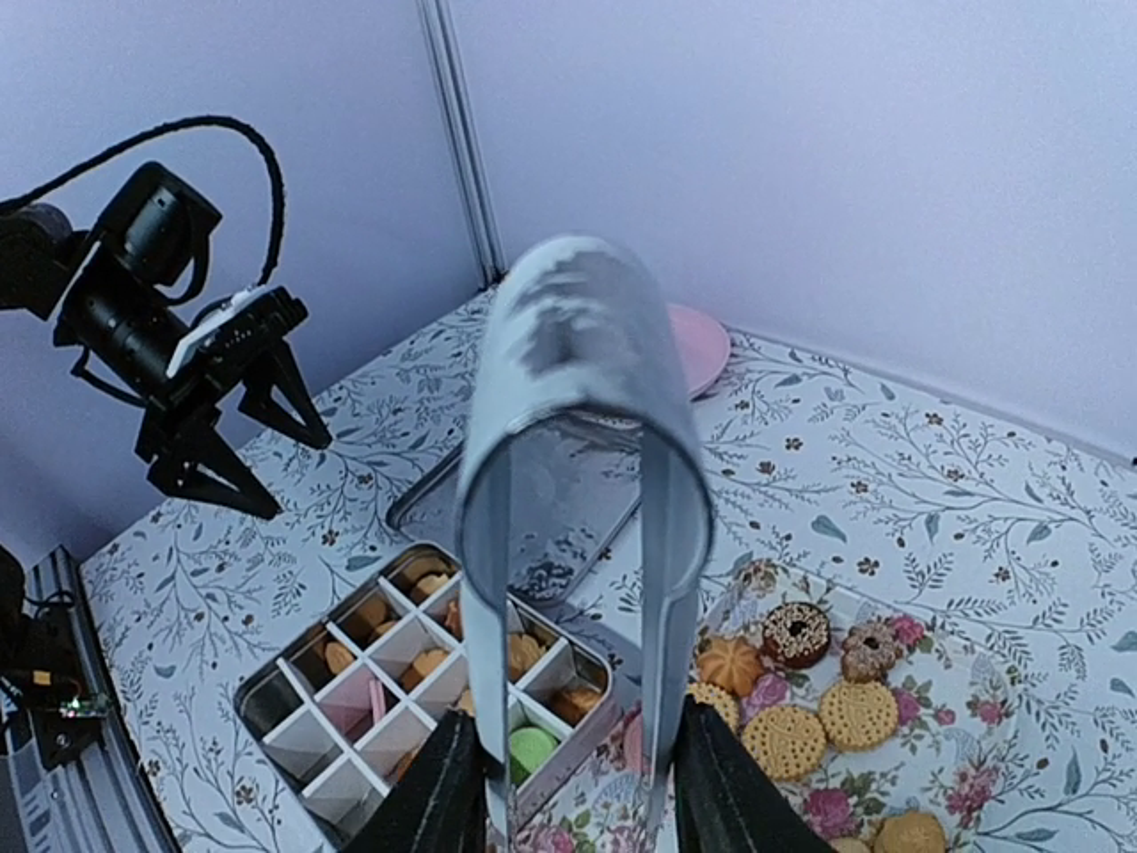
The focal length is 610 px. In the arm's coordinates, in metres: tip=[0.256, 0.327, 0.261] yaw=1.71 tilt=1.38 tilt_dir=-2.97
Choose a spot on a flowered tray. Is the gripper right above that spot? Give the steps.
Flowered tray: at (942, 763)
Spot straight below the gripper: (578, 732)
Gap right in the image: about 0.172 m
Gap up in the image: about 0.051 m, after correcting for the viewing angle (in raw pixels, the point is below the landing spot)
Image right, in the arm's axes = (cos(yaw), sin(yaw)) = (cos(1.71), sin(1.71)) = (-0.139, 0.990)
Image up, in the arm's axes = (-sin(yaw), cos(yaw)) = (-0.990, -0.139)
Move = gap right * image right + gap up * image up = 0.172 * (-0.139, 0.990) + 0.051 * (-0.990, -0.139) = (-0.074, 0.163) m
New position = tip + move = (0.256, 0.327) + (-0.074, 0.163) = (0.182, 0.490) m
Length of the move = sqrt((-0.074)^2 + 0.163^2) = 0.179 m
Lined up (within 0.02 m)? 0.179 >= 0.02, so no
